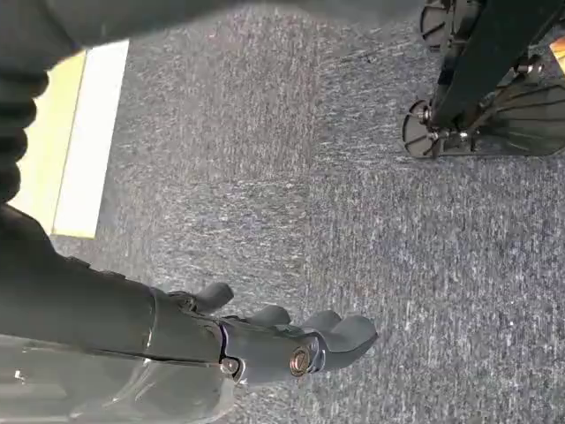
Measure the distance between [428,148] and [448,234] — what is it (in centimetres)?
15.1

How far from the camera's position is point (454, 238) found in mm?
632

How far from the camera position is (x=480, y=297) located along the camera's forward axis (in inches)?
23.67

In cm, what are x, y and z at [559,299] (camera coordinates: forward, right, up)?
(54.7, 39.6, -12.6)

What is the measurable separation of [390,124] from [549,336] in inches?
16.46

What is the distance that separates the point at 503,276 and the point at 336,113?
0.417 meters

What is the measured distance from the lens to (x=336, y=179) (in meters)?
0.754

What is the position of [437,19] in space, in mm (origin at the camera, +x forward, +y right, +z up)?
(670, 271, 337)

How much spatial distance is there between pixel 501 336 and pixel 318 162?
0.439 metres

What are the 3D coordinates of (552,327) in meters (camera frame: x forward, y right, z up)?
(0.547, 0.387, -0.165)

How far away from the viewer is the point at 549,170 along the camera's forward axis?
22.51 inches

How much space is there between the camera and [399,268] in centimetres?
67.3

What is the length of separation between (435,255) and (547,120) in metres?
0.263

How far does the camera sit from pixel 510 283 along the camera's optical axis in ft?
1.907

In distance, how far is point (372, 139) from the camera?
72.5 cm

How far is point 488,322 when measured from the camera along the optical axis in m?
0.590

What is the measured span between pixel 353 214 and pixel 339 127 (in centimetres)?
17.6

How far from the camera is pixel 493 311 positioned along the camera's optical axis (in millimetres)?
589
